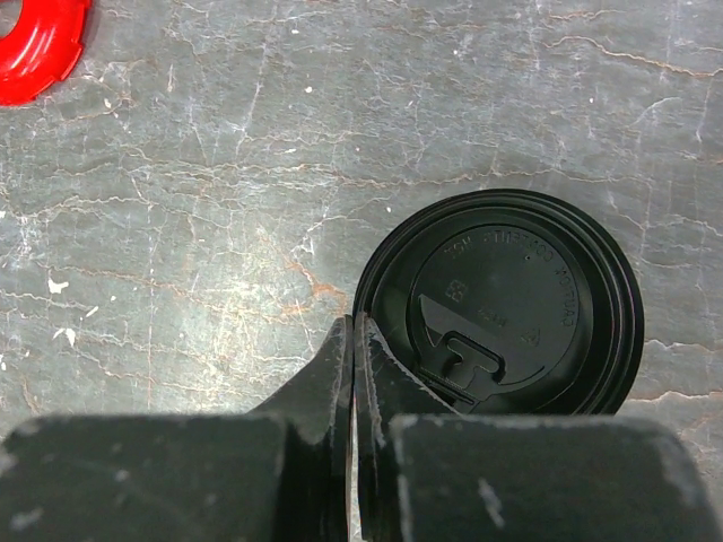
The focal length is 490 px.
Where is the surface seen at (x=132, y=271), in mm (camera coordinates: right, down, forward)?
(-109, 0, 231)

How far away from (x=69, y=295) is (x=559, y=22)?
0.829 ft

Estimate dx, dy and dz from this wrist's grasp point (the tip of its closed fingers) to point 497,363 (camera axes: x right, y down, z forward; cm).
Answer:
(5.3, 1.7, 3.3)

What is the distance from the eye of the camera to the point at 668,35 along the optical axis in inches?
7.50

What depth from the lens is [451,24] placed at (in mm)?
203

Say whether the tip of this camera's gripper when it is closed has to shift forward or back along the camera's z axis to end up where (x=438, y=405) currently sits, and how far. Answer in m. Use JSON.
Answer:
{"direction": "back", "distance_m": 0.067}

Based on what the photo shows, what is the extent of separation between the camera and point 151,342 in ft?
0.759

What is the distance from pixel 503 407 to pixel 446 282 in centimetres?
5.0

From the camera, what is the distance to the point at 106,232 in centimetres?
23.2

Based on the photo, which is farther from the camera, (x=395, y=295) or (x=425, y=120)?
(x=425, y=120)

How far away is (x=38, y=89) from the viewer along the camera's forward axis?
22.8 cm

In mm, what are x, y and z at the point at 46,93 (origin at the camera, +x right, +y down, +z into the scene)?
(-151, -85, 232)

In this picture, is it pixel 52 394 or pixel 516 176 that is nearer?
pixel 516 176

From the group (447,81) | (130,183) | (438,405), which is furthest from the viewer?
(130,183)

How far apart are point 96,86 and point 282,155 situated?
9.7 centimetres

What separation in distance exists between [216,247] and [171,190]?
0.034 metres

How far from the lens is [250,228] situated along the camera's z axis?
0.724ft

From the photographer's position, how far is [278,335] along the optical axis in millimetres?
222

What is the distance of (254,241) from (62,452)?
0.192 metres

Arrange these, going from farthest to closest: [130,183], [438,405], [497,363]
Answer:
1. [130,183]
2. [497,363]
3. [438,405]

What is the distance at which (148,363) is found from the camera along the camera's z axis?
0.762 ft

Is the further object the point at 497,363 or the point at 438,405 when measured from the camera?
the point at 497,363

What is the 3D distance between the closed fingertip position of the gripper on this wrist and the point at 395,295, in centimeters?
4.0

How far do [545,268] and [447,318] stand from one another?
0.131ft

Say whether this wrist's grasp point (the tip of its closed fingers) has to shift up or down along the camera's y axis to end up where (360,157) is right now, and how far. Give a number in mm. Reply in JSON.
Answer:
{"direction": "up", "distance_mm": 66}

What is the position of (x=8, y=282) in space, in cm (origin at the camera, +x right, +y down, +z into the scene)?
(-17.6, 0.6, 24.1)

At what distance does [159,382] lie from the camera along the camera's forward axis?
0.232 meters
